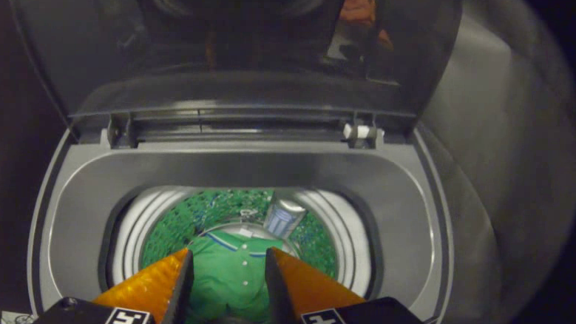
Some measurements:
Input: Based on this photo, what's the distance between the spot at pixel (162, 266) and the small square black-and-white marker tag at (127, 320)? Round it.
Output: Approximately 0.06 m
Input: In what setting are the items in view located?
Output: Inside a washing machine drum.
Input: Depth reading at the spot at pixel (211, 129)? Round it.
Output: Approximately 0.19 m
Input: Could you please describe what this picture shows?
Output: The picture shows an open top-loading washing machine with a green garment and a silvery, can-like object inside its drum, viewed from above with two orange gripper fingers in the foreground.
Input: Using depth, how far is the spot at pixel (100, 66) from the spot at pixel (194, 51)? Round it.
Output: Approximately 0.08 m
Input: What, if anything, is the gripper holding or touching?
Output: The gripper does not appear to be holding anything, as its fingers are open.
